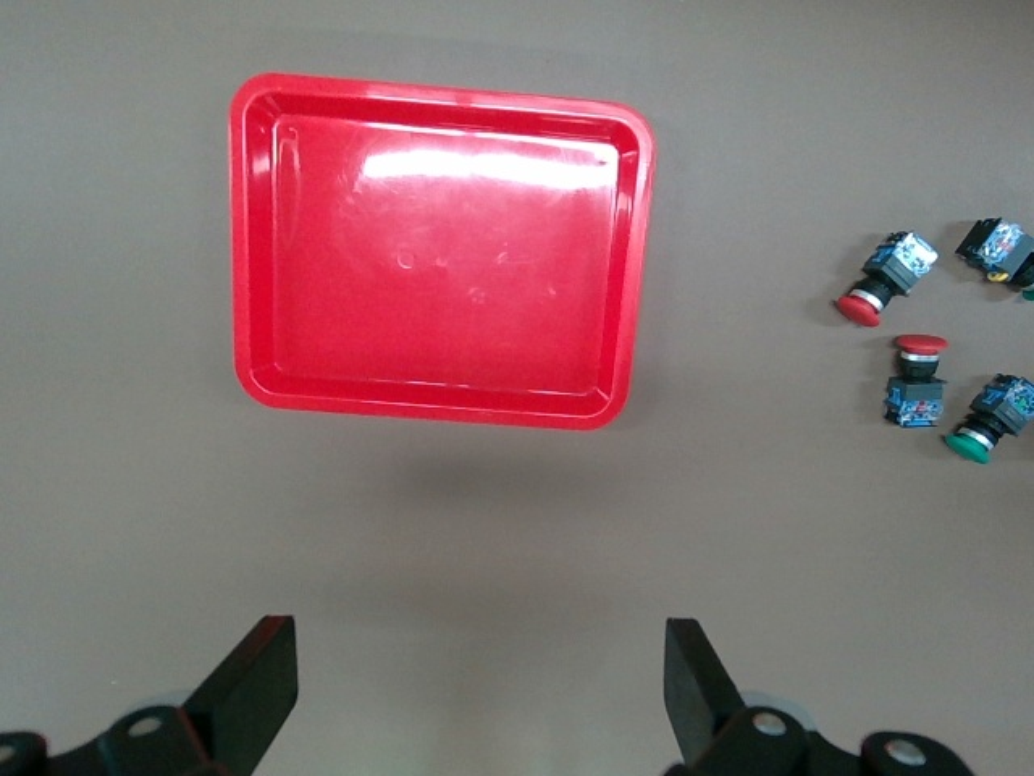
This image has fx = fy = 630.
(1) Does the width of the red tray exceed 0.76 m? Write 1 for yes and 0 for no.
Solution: 0
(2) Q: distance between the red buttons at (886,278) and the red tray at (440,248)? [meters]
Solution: approx. 0.372 m
